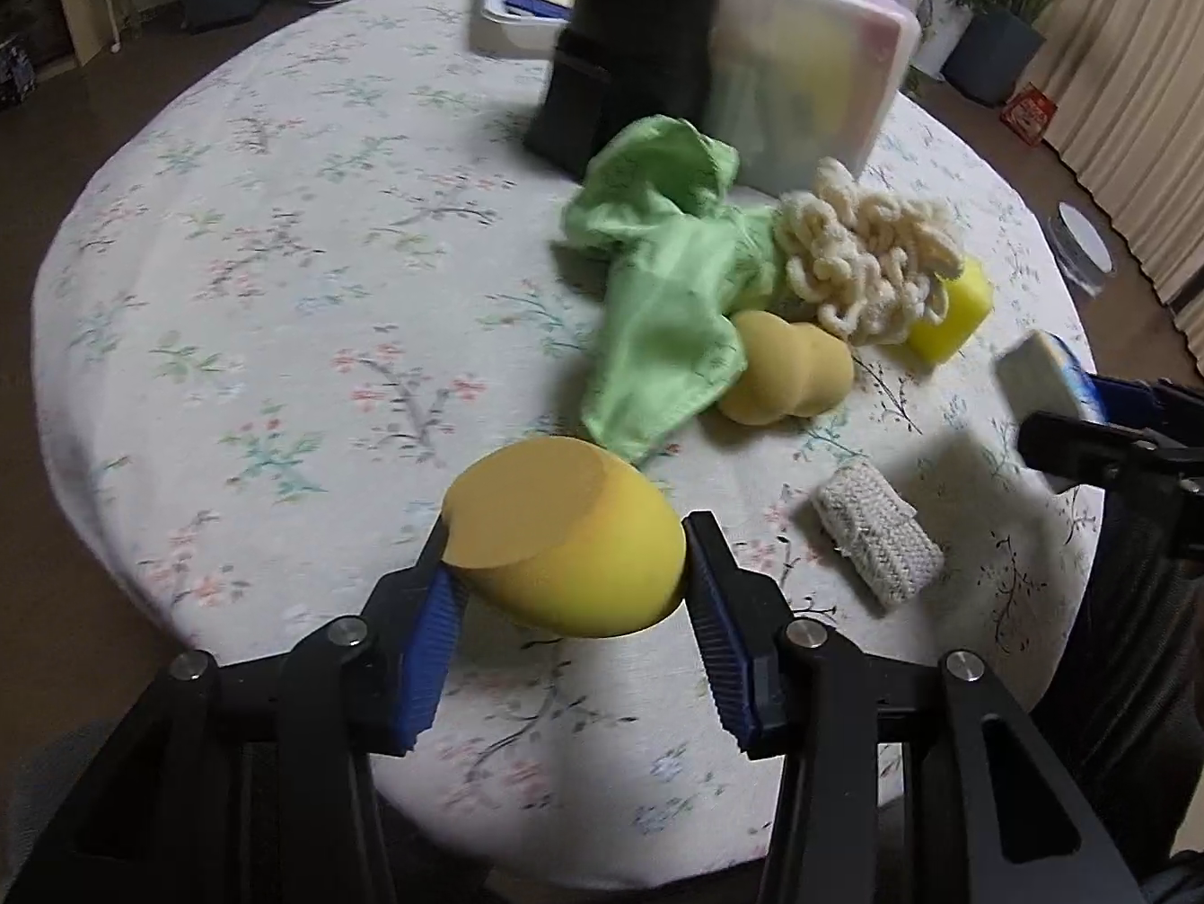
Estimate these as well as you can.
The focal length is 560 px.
**If some code reports x(the yellow egg-shaped sponge at pixel (559, 577)) > x(the cream chenille mitt) for this photo, which way across the image, right or left, does its x-axis run?**
left

**If the two objects were slid sideways until they lined up along the camera's line of sight, which would block the other from view, the yellow egg-shaped sponge at pixel (559, 577) or the cream chenille mitt?**
the yellow egg-shaped sponge

**Which way, leftward or rightward in the camera's view, must the woven white scrubber be slid to knock into the yellow egg-shaped sponge at pixel (559, 577)?**
leftward

**If the woven white scrubber were shoved to the left across the picture, would it head toward the edge or the middle?**
the middle

**In the picture, is moving to the tan peanut-shaped sponge at pixel (790, 367) from the centre a move away from or towards the left edge?**
away from

